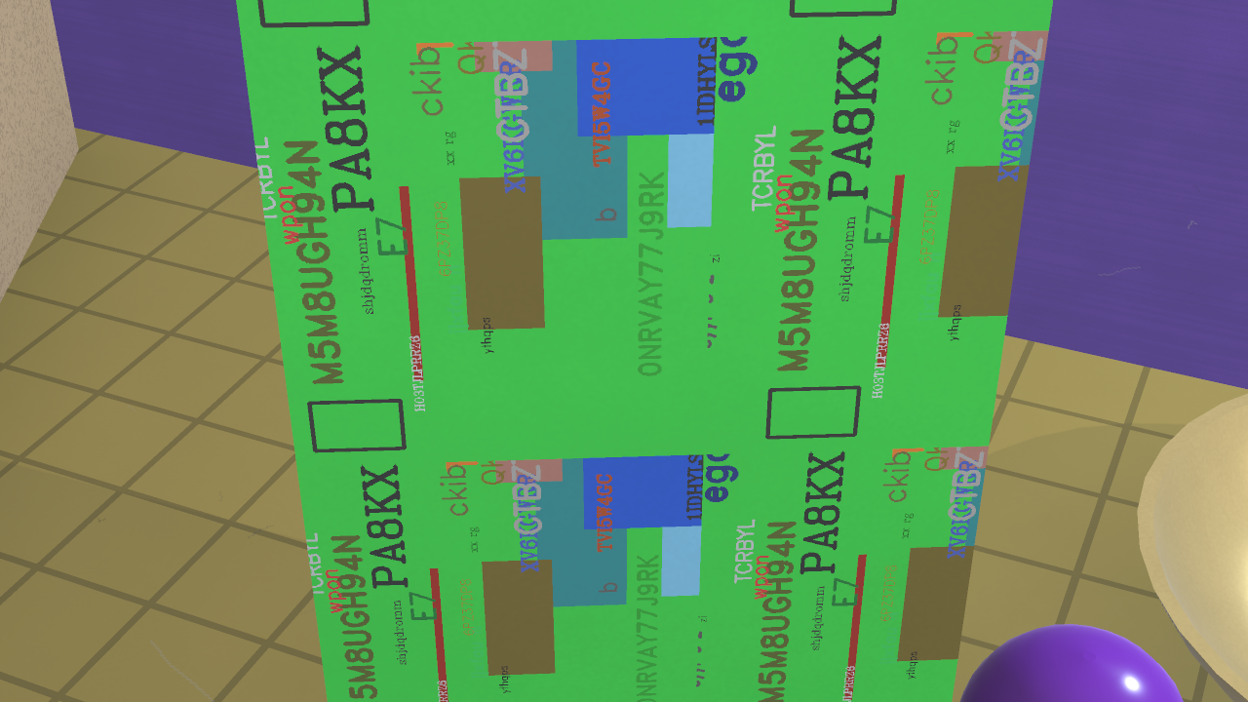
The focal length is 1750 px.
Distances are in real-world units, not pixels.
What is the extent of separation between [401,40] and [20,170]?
30.9 centimetres

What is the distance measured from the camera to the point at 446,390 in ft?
0.735

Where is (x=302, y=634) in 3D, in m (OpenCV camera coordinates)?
(-0.065, 0.057, 0.350)

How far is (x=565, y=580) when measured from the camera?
9.55 inches

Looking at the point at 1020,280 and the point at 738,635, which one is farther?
the point at 1020,280

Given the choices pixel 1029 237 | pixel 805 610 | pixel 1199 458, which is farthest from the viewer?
pixel 1029 237

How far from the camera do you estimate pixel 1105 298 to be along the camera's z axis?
0.797 metres

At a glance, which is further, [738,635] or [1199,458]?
[1199,458]

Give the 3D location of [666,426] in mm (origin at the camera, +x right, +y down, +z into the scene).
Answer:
(6, 10, 229)

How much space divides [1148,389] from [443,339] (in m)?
0.252

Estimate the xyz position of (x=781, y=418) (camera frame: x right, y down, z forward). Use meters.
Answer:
(0.021, 0.009, 0.229)

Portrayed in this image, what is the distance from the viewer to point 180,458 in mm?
399

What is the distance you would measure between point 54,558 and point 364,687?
14.4cm

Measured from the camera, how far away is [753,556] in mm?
242

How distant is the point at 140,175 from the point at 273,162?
32.7cm

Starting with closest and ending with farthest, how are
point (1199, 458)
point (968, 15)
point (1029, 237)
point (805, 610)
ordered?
point (968, 15) → point (805, 610) → point (1199, 458) → point (1029, 237)

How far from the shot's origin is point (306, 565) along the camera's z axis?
14.48 inches

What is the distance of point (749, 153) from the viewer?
0.680ft

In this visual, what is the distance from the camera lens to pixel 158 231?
1.594 ft

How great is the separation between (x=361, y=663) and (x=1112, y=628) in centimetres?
17.1

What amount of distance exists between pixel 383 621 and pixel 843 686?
0.223 feet

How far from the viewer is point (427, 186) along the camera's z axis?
0.208 m
